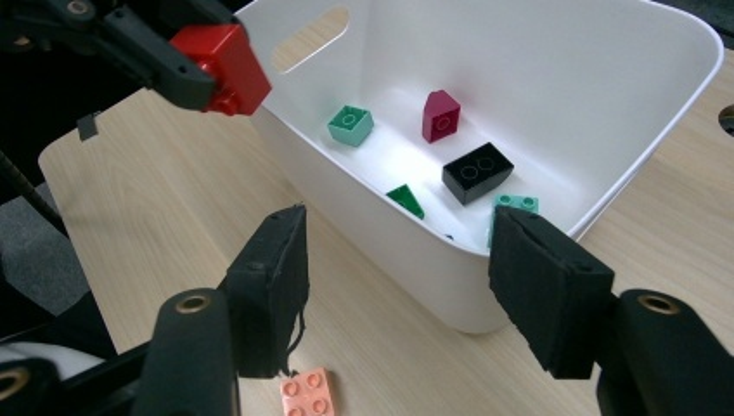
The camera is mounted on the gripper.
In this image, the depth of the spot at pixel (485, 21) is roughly 28 cm.
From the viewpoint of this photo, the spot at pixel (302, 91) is 34 cm away.
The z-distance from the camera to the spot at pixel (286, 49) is 48 cm.
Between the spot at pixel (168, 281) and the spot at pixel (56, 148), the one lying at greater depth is the spot at pixel (56, 148).
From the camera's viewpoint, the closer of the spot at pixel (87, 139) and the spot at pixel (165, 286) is the spot at pixel (165, 286).
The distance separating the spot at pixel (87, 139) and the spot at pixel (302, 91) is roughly 30 cm.
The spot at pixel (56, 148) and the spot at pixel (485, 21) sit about 50 cm from each other.
